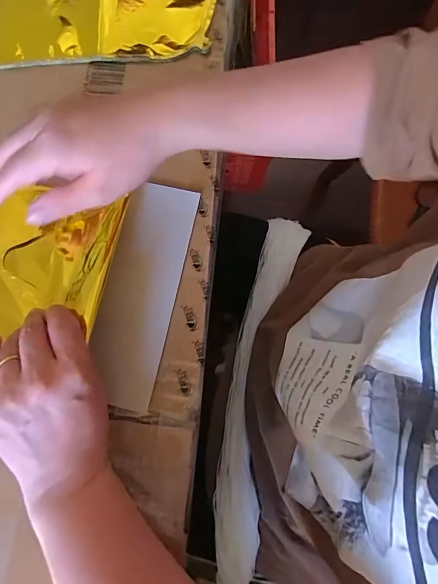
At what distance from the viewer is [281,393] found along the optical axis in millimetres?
366

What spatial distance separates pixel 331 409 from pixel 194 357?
10.7 cm

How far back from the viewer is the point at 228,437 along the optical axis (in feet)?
1.563

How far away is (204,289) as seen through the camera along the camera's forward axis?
0.332m

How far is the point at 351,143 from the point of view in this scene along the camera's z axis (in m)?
0.304

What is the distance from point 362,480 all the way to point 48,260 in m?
0.269

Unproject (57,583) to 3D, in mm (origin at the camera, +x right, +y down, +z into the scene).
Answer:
(-93, 161, 231)

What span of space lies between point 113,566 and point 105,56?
429mm

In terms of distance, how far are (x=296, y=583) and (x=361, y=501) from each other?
289mm

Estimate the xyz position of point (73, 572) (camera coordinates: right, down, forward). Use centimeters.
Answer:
(-8.5, 15.6, 23.2)

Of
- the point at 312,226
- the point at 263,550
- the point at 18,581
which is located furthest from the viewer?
the point at 312,226

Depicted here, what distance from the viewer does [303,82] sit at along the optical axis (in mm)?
269

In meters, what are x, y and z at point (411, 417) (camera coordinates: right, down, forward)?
(0.098, 0.062, 0.222)

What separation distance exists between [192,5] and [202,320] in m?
0.349

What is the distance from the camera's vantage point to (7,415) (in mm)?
235

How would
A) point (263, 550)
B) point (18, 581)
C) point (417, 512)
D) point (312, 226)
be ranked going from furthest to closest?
point (312, 226) > point (263, 550) > point (18, 581) > point (417, 512)

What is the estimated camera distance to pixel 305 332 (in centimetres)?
38.3

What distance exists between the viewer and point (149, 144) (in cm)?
23.6

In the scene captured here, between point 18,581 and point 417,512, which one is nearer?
point 417,512

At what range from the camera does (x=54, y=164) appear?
0.226 meters

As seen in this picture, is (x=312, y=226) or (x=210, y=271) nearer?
(x=210, y=271)

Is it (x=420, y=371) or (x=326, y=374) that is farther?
(x=326, y=374)

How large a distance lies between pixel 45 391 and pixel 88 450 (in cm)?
5.0
